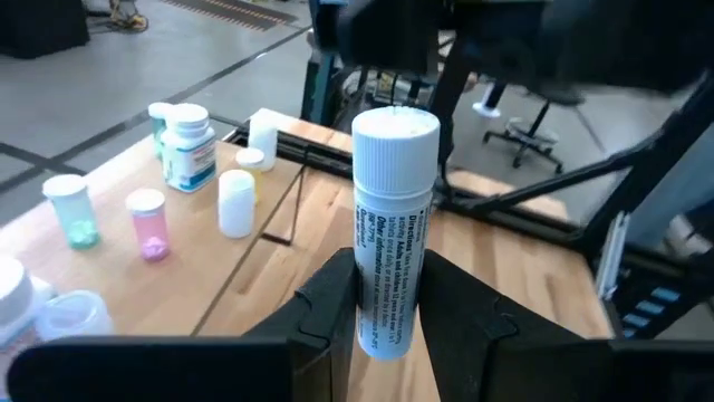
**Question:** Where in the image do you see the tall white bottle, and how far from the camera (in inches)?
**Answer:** x=389, y=223, 3.3 inches

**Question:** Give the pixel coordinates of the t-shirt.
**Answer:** I don't see the t-shirt anywhere in the frame.

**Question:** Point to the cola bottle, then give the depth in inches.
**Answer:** There isn't a cola bottle in this view.

